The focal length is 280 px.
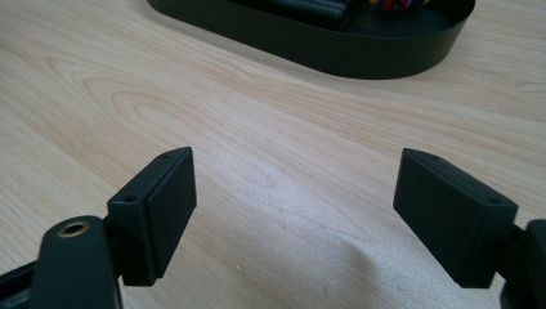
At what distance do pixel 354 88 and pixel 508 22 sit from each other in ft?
0.554

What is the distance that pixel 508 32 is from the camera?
22.5cm

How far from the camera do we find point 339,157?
0.484 feet

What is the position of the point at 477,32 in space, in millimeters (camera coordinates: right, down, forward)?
(166, -99, 226)

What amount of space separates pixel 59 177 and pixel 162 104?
67 millimetres

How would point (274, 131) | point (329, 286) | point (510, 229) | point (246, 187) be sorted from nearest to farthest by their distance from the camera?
point (510, 229), point (329, 286), point (246, 187), point (274, 131)

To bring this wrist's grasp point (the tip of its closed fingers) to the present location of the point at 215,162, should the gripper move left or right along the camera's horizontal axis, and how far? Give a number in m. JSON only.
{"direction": "left", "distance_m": 0.038}

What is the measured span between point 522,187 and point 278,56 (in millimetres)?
162

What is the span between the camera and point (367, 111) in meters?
0.169

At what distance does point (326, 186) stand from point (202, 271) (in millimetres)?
68

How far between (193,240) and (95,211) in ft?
0.164

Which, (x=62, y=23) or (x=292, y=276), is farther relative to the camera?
(x=62, y=23)

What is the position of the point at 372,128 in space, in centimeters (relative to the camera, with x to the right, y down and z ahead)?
(5.8, -1.5, 16.1)

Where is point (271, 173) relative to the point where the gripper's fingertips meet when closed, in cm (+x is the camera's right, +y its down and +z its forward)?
(-1.0, 0.3, 2.9)

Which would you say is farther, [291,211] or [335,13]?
[335,13]

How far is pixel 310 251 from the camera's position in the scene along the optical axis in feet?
0.385

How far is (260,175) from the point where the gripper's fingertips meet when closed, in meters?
0.033

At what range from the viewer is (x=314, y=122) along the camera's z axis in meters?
0.163

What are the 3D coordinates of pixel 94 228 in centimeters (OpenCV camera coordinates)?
(-3.9, 1.6, 6.1)

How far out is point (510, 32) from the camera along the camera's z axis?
0.737ft

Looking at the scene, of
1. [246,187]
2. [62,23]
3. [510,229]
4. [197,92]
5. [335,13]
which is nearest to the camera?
[510,229]

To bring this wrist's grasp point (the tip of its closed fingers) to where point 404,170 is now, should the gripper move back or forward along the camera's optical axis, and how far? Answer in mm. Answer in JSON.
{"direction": "back", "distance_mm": 20}

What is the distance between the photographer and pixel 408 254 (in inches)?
4.58

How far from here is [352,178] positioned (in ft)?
0.458

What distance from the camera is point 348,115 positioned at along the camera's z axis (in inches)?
6.57

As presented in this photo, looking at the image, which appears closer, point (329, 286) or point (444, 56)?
point (329, 286)

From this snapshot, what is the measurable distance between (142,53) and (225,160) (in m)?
0.124
